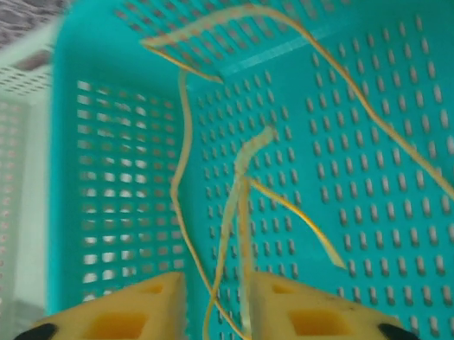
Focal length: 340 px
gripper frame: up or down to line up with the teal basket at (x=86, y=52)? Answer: Up.
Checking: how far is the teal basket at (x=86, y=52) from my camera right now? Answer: 23.1 centimeters.
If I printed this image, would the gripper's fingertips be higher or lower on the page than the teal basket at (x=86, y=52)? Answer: Lower.
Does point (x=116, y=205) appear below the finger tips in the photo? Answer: No.
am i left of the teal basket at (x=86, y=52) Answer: No.
